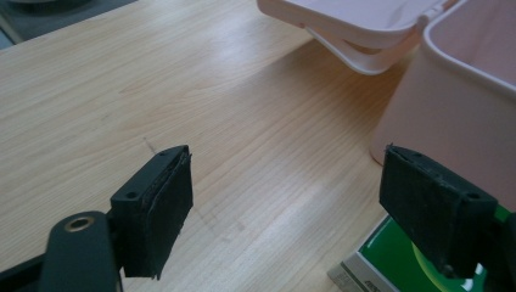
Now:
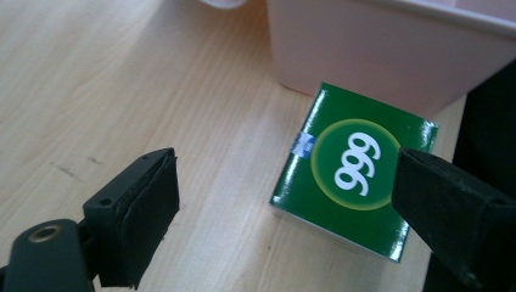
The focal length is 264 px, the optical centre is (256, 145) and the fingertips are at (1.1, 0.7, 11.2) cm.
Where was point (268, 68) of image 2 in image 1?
[363, 138]
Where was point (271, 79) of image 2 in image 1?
[363, 148]
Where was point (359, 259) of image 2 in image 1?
out of view
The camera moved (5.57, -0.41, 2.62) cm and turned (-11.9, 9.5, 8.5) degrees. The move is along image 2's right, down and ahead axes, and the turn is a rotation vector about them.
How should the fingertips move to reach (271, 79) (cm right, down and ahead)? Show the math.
Same point in image 1: (363, 148)
Lens distortion: small
Corrected for the turn = (363, 148) rotated by (11.9, -9.5, -8.5) degrees = (312, 81)
Parallax in x = 312 - 271 = 41 px
Pixels from centre = 312 - 256 = 56 px
Depth = (focal length × move right - pixels from centre × move ahead) / parallax = (264 × 5.57 - 56 × 2.62) / 41 = (1470.48 - 146.72) / 41 = 1323.76 / 41 = 32.3 cm
Right of the camera = (x - centre x) × depth / focal length = (271 - 256) × 32.3 / 264 = 1.8 cm
Down from the camera = (y - centre y) × depth / focal length = (79 - 145) × 32.3 / 264 = -8.1 cm
Offset = (right, down, depth) - fingertips = (1.8, -8.1, 32.3) - (1.1, 0.7, 11.2) = (0.7, -8.8, 21.1) cm
Between the fingers? no
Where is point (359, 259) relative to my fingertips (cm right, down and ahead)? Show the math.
Same point in image 1: out of view, so can't triangulate
Depth by eye ≈ 24.2 cm
Right of the camera ≈ 9.5 cm
Down from the camera ≈ 10.6 cm
Offset = (right, down, depth) - fingertips = (9.5, 10.6, 24.2) - (1.1, 0.7, 11.2) = (8.4, 9.9, 13.0) cm
Between the fingers? no
